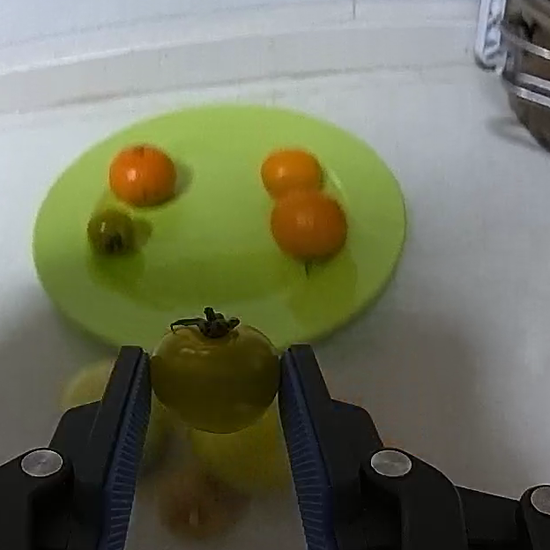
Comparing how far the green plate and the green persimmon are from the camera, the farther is the green plate.
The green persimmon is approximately 2.8 centimetres in width.
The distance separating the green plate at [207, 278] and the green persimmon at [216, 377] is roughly 18.6 centimetres.
